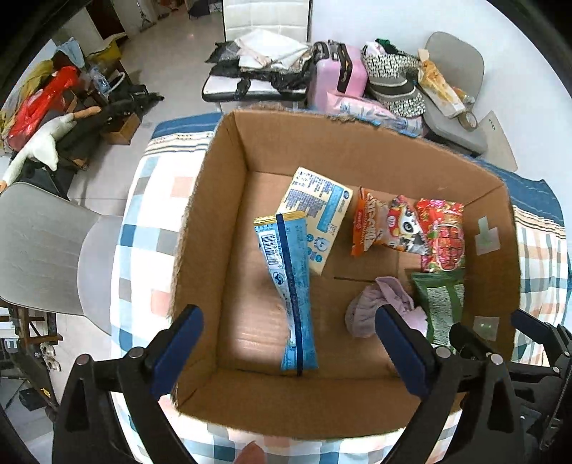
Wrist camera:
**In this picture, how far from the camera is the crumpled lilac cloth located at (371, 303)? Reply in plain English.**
In camera coordinates, the crumpled lilac cloth located at (371, 303) has a depth of 199 mm.

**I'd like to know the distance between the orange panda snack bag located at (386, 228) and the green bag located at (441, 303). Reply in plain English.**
The distance of the orange panda snack bag located at (386, 228) from the green bag located at (441, 303) is about 101 mm.

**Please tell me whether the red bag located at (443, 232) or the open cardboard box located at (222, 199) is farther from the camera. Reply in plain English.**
From the camera's viewpoint, the farther of the red bag located at (443, 232) and the open cardboard box located at (222, 199) is the red bag.

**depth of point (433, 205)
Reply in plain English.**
Measured from the camera, point (433, 205) is 229 mm away.

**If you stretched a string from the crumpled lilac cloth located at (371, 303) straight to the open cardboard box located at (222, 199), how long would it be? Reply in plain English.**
A string stretched from the crumpled lilac cloth located at (371, 303) to the open cardboard box located at (222, 199) would measure 174 mm.

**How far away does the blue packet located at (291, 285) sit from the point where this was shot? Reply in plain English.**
The depth at the blue packet located at (291, 285) is 176 mm.

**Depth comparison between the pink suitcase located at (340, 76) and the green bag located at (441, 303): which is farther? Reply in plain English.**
Of the pair the pink suitcase located at (340, 76) and the green bag located at (441, 303), the one farther out is the pink suitcase.

